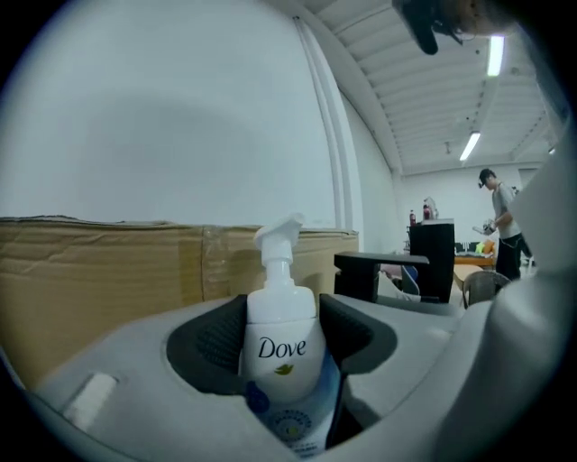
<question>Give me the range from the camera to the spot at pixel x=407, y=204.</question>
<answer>About 2.772 m</answer>
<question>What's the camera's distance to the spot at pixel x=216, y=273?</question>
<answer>About 0.104 m</answer>
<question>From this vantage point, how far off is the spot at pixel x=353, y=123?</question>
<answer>About 1.148 m</answer>
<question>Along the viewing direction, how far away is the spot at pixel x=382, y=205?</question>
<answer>About 1.607 m</answer>
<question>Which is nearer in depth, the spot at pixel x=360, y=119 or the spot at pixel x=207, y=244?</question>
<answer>The spot at pixel x=207, y=244</answer>
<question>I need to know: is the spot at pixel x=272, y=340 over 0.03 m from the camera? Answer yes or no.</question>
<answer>Yes</answer>
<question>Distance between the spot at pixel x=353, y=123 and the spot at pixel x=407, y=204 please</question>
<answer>About 2.895 m</answer>
